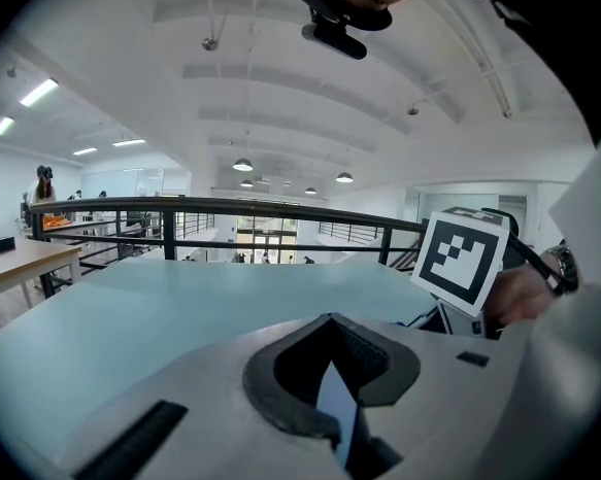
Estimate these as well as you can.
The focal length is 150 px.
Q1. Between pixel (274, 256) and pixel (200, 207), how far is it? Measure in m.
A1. 7.629m

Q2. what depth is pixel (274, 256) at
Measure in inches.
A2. 321.4in

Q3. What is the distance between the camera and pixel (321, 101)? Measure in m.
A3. 2.856m

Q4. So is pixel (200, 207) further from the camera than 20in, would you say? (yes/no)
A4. yes

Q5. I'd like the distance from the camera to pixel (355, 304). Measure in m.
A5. 0.375m

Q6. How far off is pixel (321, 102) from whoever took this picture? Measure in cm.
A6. 289.0cm

